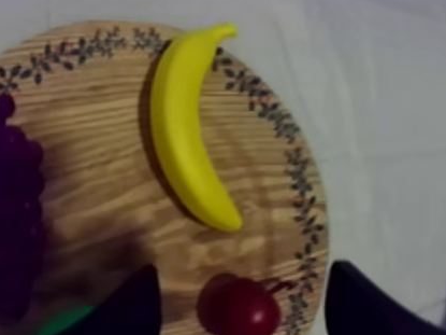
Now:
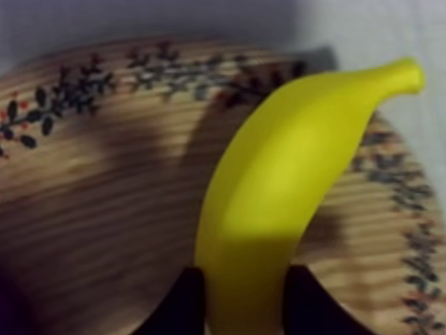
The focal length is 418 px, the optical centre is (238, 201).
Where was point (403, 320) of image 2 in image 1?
[293, 218]
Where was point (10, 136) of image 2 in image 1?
[57, 60]
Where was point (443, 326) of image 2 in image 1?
[323, 228]
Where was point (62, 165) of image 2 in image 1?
[86, 84]
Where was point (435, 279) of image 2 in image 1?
[310, 189]
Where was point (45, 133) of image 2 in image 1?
[80, 62]
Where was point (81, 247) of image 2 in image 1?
[86, 138]
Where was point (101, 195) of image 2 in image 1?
[105, 106]
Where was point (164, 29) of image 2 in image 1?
[151, 25]
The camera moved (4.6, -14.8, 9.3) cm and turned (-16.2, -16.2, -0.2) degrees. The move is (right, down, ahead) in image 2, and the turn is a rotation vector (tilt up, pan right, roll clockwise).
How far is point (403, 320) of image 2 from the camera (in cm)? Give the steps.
Same point in image 1: (293, 218)
Lens distortion: too large to triangulate
Depth by eye ≈ 21.8 cm
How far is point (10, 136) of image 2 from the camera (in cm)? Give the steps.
Same point in image 1: (57, 60)
Lens distortion: too large to triangulate
Depth by eye ≈ 16.2 cm
